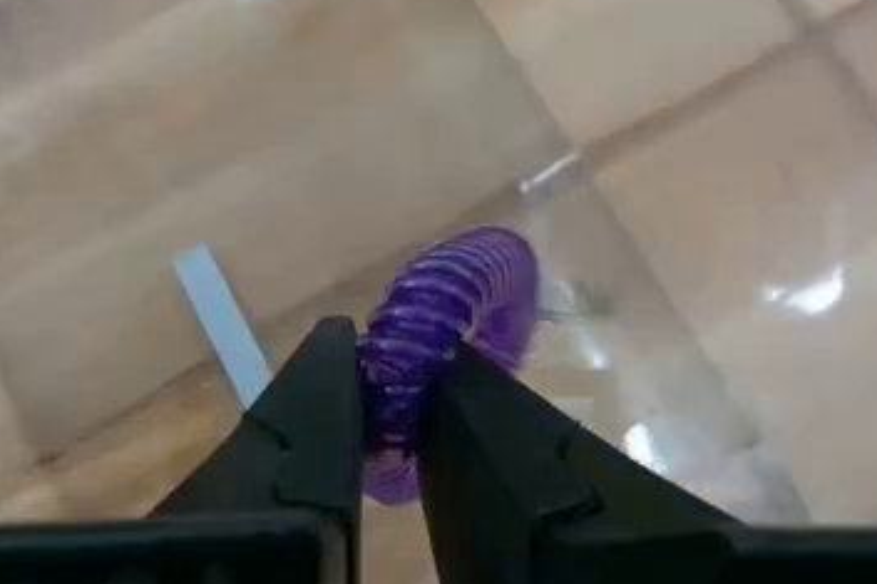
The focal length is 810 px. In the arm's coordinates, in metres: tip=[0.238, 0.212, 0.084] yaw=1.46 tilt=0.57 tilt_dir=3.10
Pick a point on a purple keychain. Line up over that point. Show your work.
Purple keychain: pixel (445, 334)
Spot straight below the gripper: (384, 376)
Offset right in the image: about 0.006 m
Offset up in the image: about 0.003 m
Image right, in the arm's axes = (cos(yaw), sin(yaw)) = (cos(1.46), sin(1.46)) = (0.111, 0.994)
Image up, in the arm's axes = (-sin(yaw), cos(yaw)) = (-0.994, 0.111)
Move = offset right * image right + offset up * image up = 0.006 * (0.111, 0.994) + 0.003 * (-0.994, 0.111) = (-0.002, 0.006) m
Goal = tip + move = (0.238, 0.212) + (-0.002, 0.006) = (0.236, 0.218) m
Distance to move = sqrt((-0.002)^2 + 0.006^2) = 0.006 m
Lined up before moving (within 0.02 m)? 0.006 < 0.02, so yes
